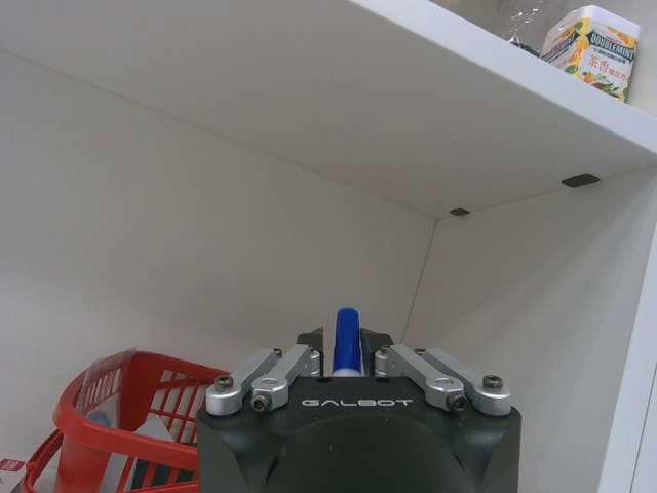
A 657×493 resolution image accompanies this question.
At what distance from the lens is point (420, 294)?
1.346 ft

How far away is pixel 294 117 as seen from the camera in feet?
0.957

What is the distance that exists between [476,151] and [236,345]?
0.862 feet

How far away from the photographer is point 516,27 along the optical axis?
0.306m

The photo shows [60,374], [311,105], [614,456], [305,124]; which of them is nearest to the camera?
[614,456]

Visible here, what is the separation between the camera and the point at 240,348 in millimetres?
375

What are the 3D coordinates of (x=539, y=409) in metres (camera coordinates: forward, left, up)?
(0.228, -0.123, -0.091)

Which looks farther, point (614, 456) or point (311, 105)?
point (311, 105)

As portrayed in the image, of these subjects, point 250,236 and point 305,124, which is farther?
point 250,236

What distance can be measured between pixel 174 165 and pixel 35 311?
0.170 meters

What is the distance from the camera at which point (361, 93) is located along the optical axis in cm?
23.3

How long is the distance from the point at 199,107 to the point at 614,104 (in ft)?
0.922

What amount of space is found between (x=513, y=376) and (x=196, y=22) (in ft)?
0.920

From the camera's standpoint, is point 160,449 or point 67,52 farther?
point 67,52

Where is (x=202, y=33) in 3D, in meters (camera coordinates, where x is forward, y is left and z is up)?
(0.222, 0.067, 0.120)

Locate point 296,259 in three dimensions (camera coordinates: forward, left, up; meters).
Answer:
(0.392, 0.027, -0.010)

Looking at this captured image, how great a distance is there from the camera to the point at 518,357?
0.255 m

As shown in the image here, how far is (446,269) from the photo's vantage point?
0.380 metres

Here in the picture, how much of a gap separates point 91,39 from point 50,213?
15.4cm

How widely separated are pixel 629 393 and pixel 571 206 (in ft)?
0.385

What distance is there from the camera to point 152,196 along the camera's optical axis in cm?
36.3

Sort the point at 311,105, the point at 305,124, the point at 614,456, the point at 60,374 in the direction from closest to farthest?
the point at 614,456 → the point at 311,105 → the point at 305,124 → the point at 60,374

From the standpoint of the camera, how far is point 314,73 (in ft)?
0.747
